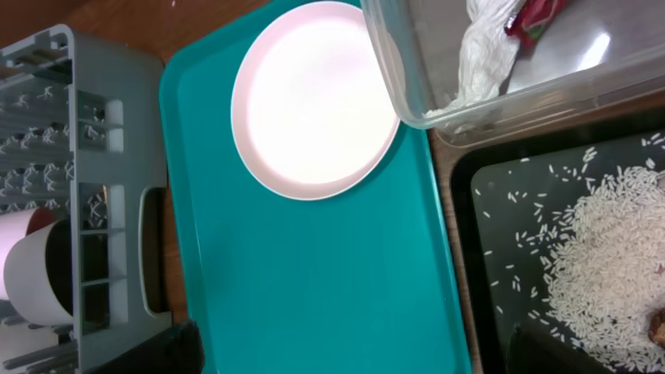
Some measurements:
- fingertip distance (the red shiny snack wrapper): 10.6 in
